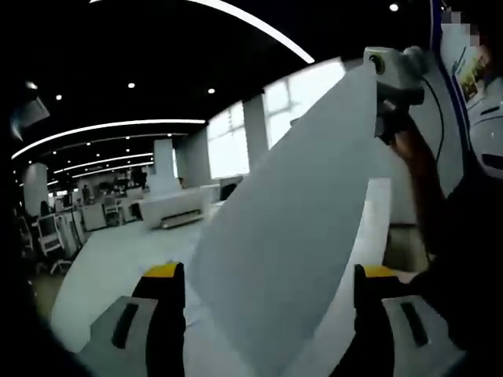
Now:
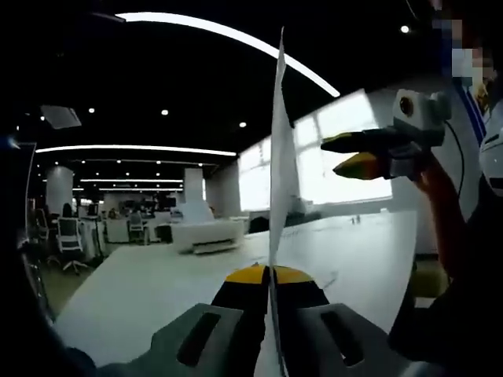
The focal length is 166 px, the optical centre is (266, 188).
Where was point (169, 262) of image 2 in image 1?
[139, 241]
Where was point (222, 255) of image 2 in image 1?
[189, 227]
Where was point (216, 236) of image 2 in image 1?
[184, 207]
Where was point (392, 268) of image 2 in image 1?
[365, 238]
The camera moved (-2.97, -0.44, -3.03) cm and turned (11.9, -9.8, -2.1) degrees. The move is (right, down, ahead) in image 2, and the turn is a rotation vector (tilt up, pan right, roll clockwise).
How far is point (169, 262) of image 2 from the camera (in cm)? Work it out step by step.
Match in image 1: (139, 241)
Lens distortion: too large to triangulate
Depth ≈ 57.2 cm
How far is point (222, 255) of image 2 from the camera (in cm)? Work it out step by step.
Match in image 1: (189, 227)
Lens distortion: too large to triangulate
Depth ≈ 71.9 cm
